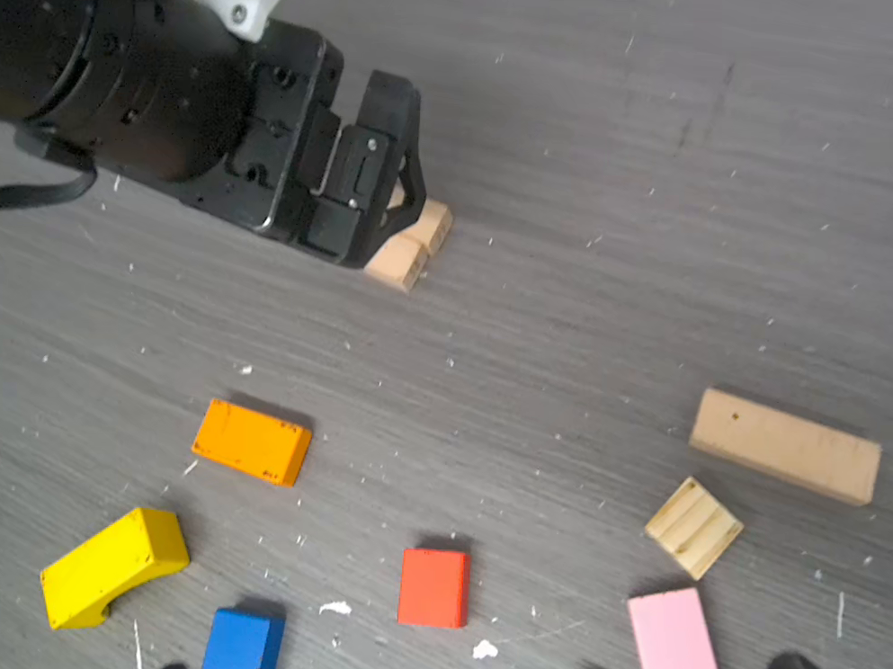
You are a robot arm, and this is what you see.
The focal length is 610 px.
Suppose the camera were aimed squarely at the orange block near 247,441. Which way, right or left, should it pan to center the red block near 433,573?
Right
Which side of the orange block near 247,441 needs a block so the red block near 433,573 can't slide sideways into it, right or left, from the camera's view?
Right
